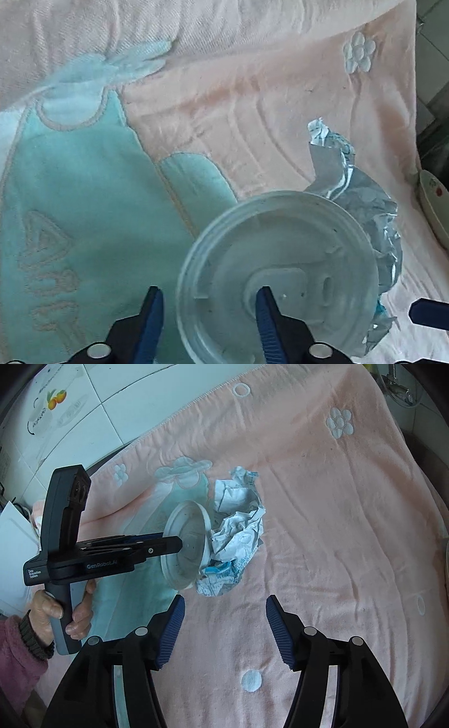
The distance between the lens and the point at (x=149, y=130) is 18.9 cm.
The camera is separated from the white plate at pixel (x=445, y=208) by 44.9 cm.
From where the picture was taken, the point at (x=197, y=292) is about 11.0 cm away.
